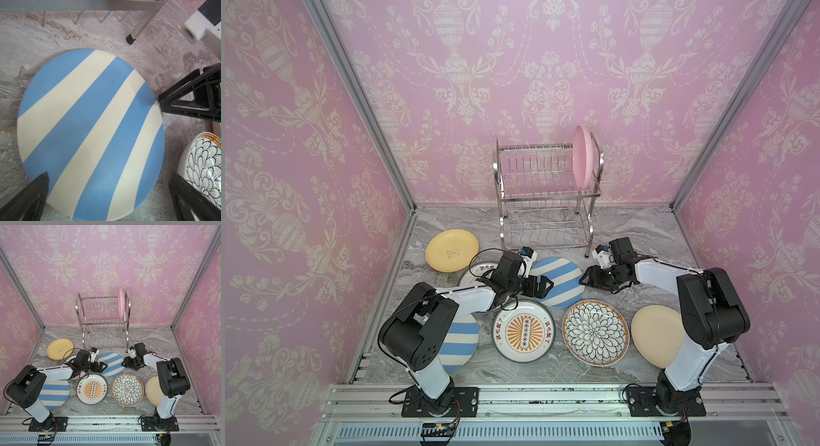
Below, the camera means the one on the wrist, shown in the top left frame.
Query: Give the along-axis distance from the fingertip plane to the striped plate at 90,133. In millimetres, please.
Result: 66
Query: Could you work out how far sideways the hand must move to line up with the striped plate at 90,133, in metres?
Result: left: 0.022
